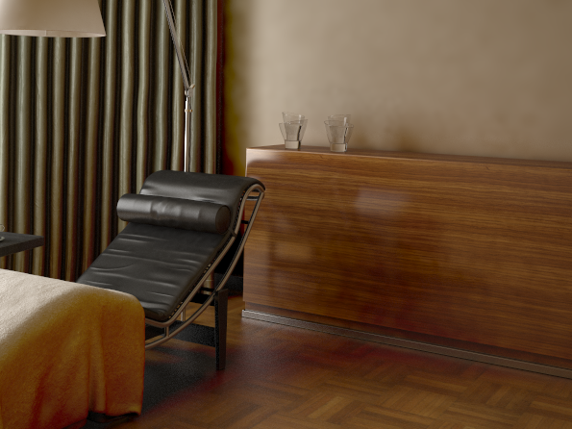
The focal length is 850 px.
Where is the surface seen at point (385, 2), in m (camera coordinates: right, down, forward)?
(0.54, -1.13, 4.46)

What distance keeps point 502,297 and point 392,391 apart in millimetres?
706

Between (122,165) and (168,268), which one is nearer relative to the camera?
(168,268)

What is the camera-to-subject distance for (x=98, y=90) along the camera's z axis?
4675mm

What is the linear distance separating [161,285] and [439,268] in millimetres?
1310

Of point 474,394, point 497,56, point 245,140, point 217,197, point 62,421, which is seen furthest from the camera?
point 245,140

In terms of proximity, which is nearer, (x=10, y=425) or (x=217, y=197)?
(x=10, y=425)

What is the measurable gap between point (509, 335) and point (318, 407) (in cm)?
103

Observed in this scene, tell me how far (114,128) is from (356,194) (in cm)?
149

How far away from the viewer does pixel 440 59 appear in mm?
4363

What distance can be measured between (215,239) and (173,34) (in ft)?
3.51

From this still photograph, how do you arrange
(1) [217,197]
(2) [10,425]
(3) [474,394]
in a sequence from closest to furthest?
(2) [10,425]
(3) [474,394]
(1) [217,197]

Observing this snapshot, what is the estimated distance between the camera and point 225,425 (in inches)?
126

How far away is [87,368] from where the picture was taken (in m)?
2.97

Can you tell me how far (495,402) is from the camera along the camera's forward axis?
353 centimetres

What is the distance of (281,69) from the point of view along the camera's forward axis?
4.82 meters

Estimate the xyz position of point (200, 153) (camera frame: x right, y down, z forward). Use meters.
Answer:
(-0.49, -0.35, 4.84)

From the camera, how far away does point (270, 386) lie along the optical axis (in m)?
3.61

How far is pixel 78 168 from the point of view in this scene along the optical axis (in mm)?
4724

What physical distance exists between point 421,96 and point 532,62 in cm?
59

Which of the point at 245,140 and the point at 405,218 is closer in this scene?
the point at 405,218

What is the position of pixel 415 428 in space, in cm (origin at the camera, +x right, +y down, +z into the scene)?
(47, 76, 324)

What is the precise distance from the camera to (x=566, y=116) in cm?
410
